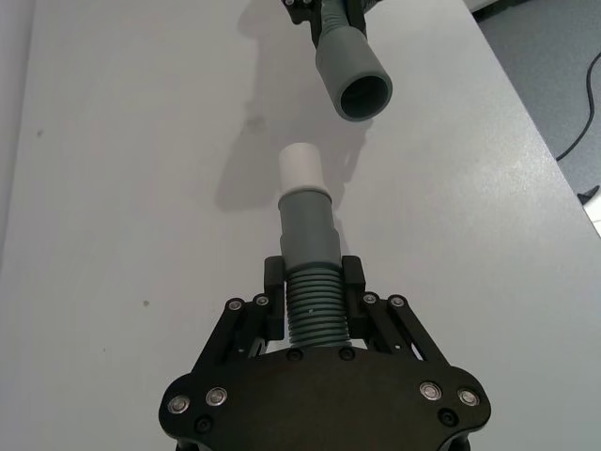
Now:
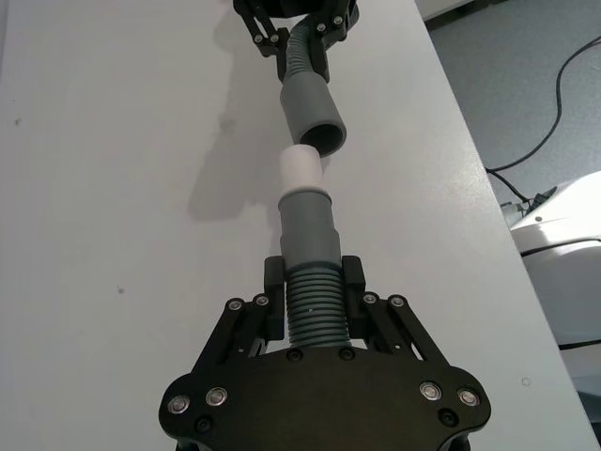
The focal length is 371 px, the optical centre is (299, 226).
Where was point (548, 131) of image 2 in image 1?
[581, 130]
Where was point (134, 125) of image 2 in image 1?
[156, 123]
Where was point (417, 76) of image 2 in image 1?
[461, 52]
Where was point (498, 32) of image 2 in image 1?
[519, 33]
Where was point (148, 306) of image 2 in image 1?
[173, 313]
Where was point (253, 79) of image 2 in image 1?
[280, 68]
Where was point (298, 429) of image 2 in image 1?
on the gripper
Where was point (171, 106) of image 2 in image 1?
[194, 101]
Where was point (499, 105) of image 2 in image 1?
[525, 106]
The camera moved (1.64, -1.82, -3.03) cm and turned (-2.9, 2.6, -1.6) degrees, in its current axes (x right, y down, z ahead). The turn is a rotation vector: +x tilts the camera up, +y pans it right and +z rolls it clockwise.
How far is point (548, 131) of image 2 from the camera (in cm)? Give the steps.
In image 1: (581, 130)
Lens distortion: small
Corrected for the turn = (581, 130) rotated by (2.9, -2.6, 1.6) degrees = (562, 121)
Disparity in x = 562 − 548 = 14 px
Pixels from centre = 562 − 299 = 263 px
Depth = (focal length × move right − pixels from centre × move ahead) / disparity = (371 × 1.64 − 263 × (-3.03)) / 14 = (608.44 − (-796.89)) / 14 = 1405.33 / 14 = 100.4 cm
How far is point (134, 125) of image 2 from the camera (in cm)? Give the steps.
In image 1: (156, 123)
Lens distortion: small
Corrected for the turn = (156, 123) rotated by (2.9, -2.6, 1.6) degrees = (137, 96)
Disparity in y = 96 − 125 = -29 px
Pixels from centre = 96 − 226 = -130 px
Depth = (focal length × move down − pixels from centre × move ahead) / disparity = (371 × (-1.82) − (-130) × (-3.03)) / (-29) = (-675.22 − 393.9) / (-29) = -1069.12 / (-29) = 36.9 cm
